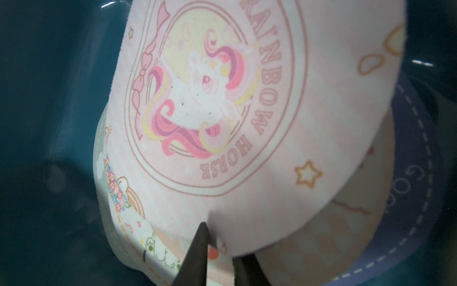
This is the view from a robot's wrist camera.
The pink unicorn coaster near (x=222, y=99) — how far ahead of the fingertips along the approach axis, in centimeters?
2.1 cm.

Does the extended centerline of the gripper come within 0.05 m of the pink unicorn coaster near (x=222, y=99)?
No.

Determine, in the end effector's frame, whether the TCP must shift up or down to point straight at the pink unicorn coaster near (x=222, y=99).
Up.

